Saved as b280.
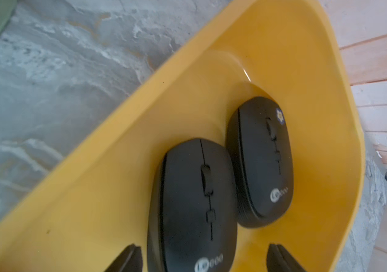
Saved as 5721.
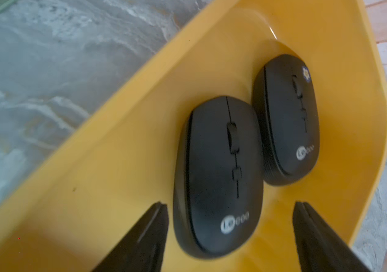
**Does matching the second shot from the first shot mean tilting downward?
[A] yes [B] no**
A

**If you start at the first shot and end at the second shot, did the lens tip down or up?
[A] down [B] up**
A

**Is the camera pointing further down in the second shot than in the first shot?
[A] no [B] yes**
B

